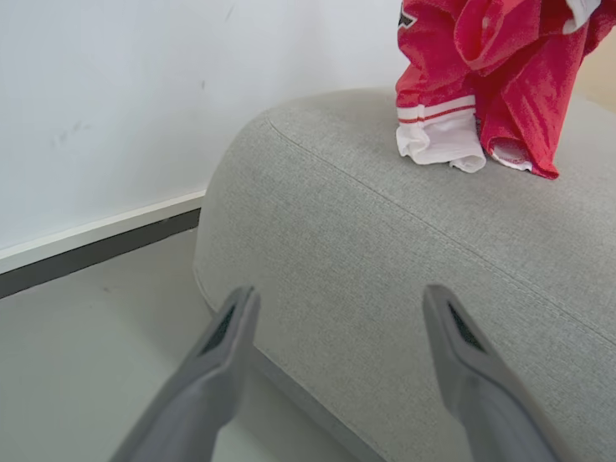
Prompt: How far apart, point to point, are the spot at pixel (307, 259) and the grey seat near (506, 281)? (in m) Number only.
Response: 0.163

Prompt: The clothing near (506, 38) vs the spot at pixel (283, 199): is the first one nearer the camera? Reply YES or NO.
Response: YES

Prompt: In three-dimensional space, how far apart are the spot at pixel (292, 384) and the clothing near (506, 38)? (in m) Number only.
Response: 0.367

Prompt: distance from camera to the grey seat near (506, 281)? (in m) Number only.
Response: 0.292

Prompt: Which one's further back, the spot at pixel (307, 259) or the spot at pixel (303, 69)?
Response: spot at pixel (303, 69)

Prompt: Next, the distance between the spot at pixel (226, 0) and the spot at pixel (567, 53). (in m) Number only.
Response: 0.438

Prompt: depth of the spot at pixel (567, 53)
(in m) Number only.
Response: 0.309

